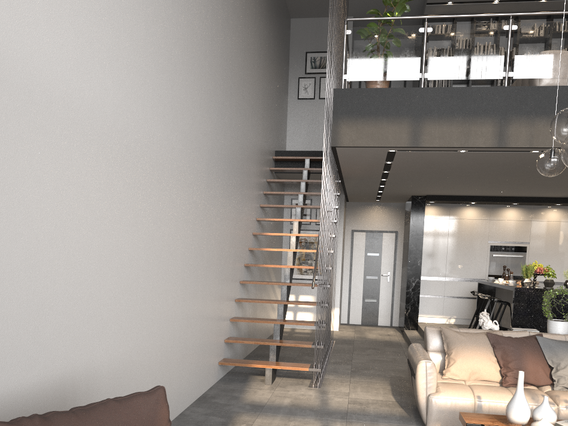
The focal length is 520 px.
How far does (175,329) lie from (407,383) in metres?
3.07

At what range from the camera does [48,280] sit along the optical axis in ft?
8.65

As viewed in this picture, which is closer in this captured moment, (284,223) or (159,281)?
(159,281)

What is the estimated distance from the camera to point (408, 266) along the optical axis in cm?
988

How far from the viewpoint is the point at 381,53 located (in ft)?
19.4

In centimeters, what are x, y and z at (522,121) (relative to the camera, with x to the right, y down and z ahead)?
(241, -90, 556)

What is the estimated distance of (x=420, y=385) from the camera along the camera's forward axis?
4.32 m

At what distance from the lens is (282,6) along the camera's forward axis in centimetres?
978

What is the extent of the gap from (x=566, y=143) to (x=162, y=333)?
3.10 meters

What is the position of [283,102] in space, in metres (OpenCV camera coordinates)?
(-0.01, -2.00, 10.16)

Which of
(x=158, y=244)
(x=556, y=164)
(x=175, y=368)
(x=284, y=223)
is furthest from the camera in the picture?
(x=284, y=223)

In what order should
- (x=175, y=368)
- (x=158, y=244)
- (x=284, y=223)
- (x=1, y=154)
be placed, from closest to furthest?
(x=1, y=154) < (x=158, y=244) < (x=175, y=368) < (x=284, y=223)

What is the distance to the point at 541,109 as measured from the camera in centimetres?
554

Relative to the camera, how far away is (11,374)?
2.31 metres

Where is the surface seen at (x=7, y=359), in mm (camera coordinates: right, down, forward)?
(-1255, 656, 2291)

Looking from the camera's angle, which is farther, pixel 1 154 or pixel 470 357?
pixel 470 357

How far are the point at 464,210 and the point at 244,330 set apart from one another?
17.2 ft

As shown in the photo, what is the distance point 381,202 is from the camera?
11444 millimetres

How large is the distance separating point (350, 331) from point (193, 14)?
6.95 metres

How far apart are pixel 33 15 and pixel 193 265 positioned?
2722 millimetres

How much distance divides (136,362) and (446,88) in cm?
412

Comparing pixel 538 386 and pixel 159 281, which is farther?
pixel 538 386

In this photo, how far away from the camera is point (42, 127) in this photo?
2.65 metres
